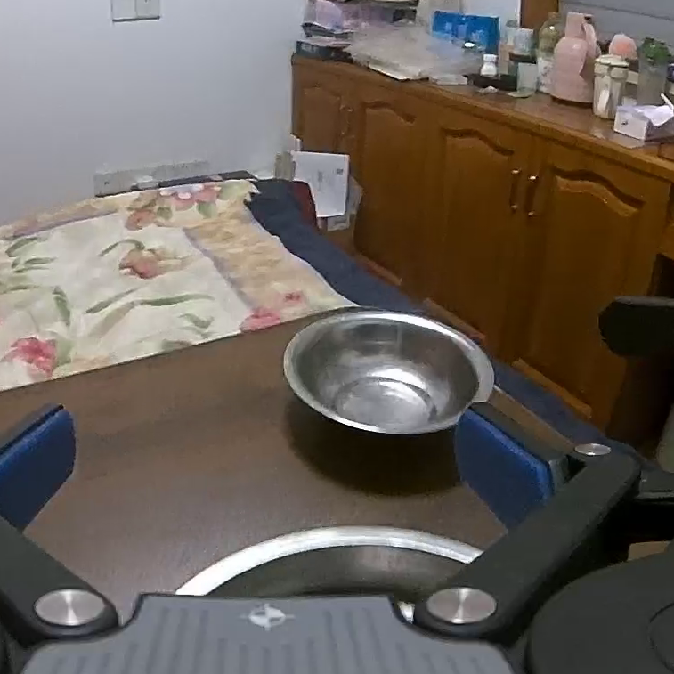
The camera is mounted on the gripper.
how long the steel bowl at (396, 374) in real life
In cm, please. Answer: 13.3
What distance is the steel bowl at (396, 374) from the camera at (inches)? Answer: 18.1
